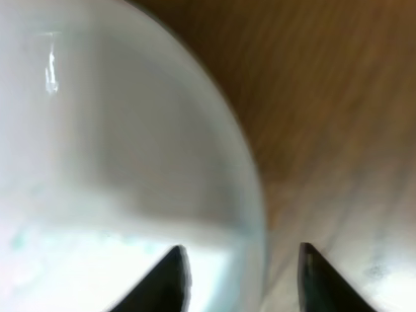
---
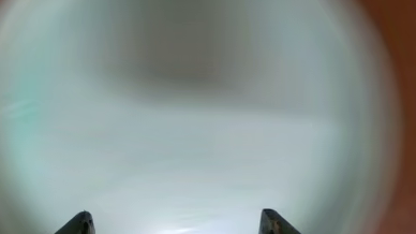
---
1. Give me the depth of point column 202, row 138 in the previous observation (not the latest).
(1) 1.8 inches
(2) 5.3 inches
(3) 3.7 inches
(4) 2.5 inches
2
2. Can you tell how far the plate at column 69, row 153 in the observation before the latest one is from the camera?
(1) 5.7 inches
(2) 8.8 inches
1
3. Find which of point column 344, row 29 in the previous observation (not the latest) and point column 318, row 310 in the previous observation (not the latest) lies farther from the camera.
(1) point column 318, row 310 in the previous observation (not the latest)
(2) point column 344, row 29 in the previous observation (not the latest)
2
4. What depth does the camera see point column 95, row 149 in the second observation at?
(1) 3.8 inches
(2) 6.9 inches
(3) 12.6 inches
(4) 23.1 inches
2
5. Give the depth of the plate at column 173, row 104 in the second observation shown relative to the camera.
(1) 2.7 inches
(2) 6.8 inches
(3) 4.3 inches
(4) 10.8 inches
2
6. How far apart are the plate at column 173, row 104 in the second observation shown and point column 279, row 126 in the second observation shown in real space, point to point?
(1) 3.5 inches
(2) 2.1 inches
2
